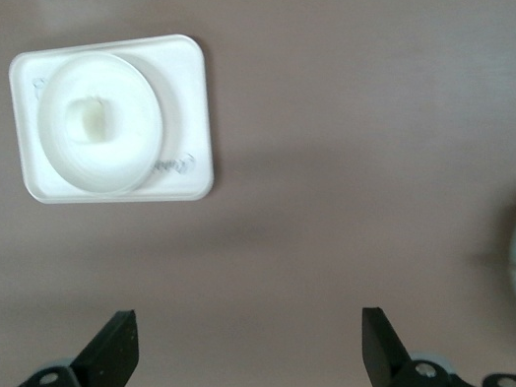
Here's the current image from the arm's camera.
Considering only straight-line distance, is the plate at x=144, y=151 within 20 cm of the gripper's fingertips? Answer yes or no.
no
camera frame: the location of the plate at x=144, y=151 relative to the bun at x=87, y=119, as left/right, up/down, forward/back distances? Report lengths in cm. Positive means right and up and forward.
(7.0, -4.1, 2.2)
